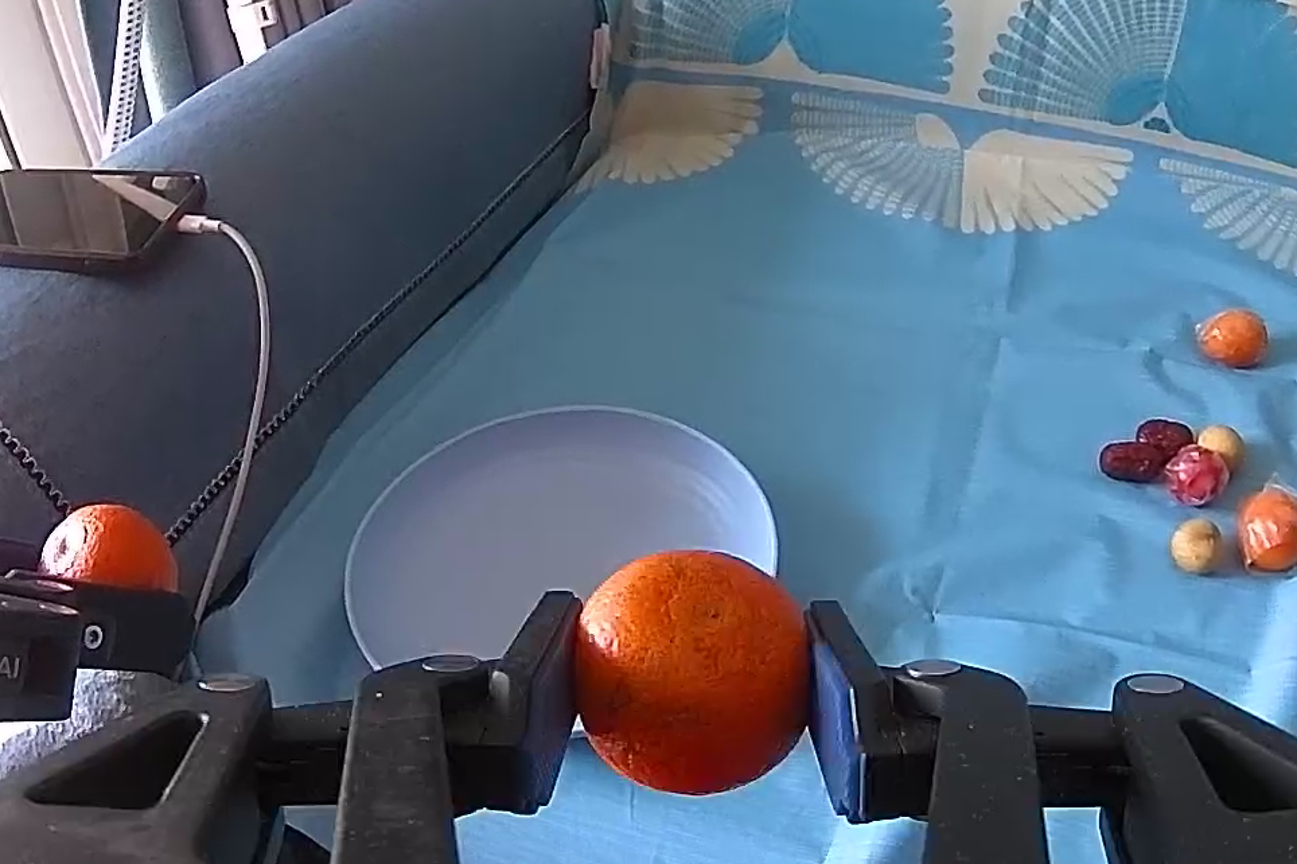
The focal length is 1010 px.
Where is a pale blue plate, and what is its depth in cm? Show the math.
Pixel: (518, 506)
Edges: (345, 583), (741, 465)
Apparent span = sqrt((741 - 345)^2 + (583 - 465)^2) = 413 px
True span: about 20.0 cm
Distance = focal length * true span / apparent span = 1010 * 20.0 / 413 = 48.9 cm
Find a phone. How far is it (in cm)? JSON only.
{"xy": [78, 221], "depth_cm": 44.9}
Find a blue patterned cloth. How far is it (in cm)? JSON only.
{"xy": [907, 306], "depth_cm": 62.5}
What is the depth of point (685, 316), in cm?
63.3
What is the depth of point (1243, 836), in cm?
6.1
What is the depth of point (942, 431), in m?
0.539
